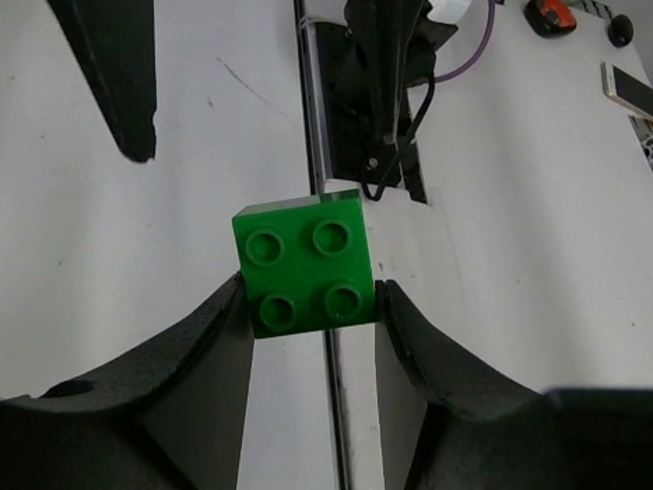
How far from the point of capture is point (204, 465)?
89 mm

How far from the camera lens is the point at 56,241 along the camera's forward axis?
1.272 ft

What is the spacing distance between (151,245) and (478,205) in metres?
0.344

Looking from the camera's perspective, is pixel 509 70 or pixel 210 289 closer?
pixel 210 289

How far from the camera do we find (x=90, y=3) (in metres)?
0.129

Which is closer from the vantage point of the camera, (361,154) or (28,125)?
(28,125)

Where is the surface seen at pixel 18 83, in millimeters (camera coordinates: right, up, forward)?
(-242, 127, 426)

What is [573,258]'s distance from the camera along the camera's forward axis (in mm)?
606

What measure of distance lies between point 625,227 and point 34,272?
64.2 cm

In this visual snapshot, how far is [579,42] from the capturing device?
0.819 metres

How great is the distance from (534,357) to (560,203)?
0.672 feet

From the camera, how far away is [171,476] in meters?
0.071

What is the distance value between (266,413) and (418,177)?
0.945ft

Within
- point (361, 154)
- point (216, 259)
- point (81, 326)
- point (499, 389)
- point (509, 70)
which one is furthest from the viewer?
point (509, 70)

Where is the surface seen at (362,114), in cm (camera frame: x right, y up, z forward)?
(3.6, 12.9, 53.3)

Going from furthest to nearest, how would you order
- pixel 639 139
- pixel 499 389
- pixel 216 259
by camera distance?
pixel 639 139
pixel 216 259
pixel 499 389

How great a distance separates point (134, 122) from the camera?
0.148 m

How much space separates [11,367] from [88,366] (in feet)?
0.145

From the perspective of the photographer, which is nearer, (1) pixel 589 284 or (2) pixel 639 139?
(1) pixel 589 284

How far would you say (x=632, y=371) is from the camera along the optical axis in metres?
0.569

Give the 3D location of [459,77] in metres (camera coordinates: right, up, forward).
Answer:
(0.163, 0.205, 0.660)

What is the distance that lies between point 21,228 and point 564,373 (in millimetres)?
490

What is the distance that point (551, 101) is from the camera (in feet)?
2.364
